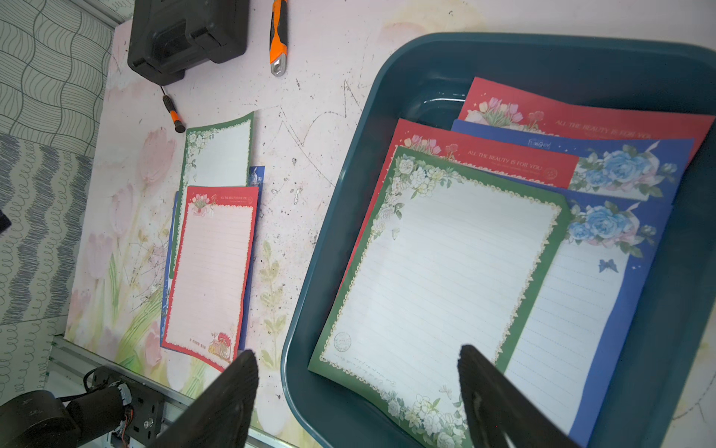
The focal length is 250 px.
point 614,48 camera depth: 17.3 centimetres
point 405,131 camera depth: 28.2 centimetres
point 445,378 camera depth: 24.0 centimetres
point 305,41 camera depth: 37.3 centimetres
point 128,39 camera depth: 59.2 centimetres
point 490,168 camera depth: 24.7 centimetres
